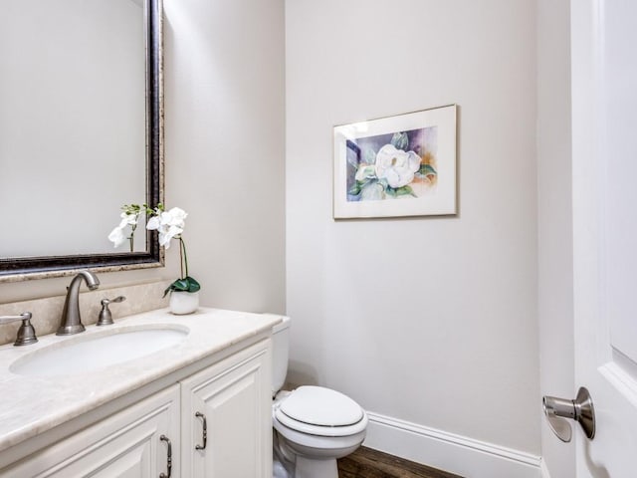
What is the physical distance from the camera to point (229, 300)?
1.60 m

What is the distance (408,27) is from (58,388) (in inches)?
80.5

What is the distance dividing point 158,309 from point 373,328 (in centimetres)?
112

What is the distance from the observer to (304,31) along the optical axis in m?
2.01

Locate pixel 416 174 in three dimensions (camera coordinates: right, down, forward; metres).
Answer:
(0.52, -0.34, 1.67)

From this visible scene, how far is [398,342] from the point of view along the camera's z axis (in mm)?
1736

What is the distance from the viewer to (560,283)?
3.71ft

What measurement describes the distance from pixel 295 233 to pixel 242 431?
1266 millimetres

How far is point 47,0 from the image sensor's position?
3.20 ft

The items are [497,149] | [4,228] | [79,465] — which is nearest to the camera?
[79,465]

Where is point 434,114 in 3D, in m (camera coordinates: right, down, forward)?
(0.60, -0.64, 1.62)

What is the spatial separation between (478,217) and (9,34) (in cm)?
185

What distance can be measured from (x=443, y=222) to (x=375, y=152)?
53 cm

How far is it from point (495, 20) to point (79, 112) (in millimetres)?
1812

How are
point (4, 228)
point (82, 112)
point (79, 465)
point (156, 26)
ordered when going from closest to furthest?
point (79, 465) < point (4, 228) < point (82, 112) < point (156, 26)

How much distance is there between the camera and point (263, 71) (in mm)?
1867

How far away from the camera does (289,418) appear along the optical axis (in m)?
1.33

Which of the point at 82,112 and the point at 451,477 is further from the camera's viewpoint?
the point at 451,477

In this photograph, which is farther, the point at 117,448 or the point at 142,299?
the point at 142,299

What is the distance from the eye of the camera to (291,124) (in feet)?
6.77

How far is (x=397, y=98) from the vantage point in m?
1.73

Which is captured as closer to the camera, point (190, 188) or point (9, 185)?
point (9, 185)

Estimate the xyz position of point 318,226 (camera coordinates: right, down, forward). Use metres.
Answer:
(0.00, -0.08, 1.97)
